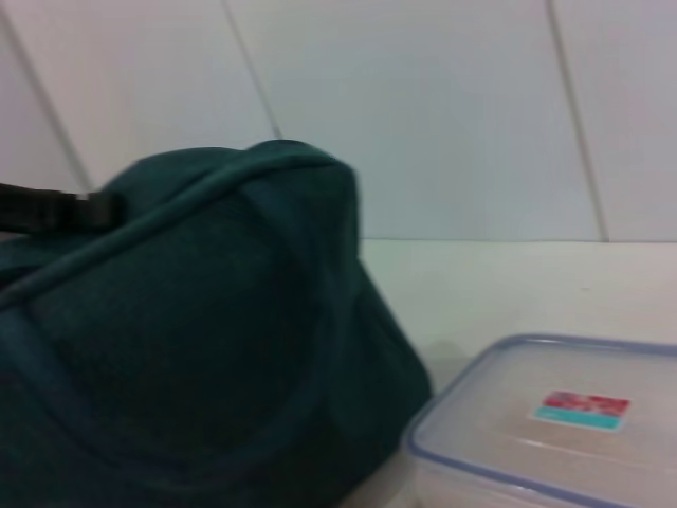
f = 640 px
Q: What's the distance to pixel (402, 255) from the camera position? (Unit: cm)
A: Roughly 66.4cm.
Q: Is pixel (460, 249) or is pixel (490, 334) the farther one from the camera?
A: Pixel (460, 249).
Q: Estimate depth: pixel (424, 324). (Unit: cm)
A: Roughly 52.6cm.
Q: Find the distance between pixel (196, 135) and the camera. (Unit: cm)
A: Roughly 88.6cm.
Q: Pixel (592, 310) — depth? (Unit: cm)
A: Roughly 46.5cm.
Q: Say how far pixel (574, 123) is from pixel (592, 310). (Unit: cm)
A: Roughly 14.2cm.
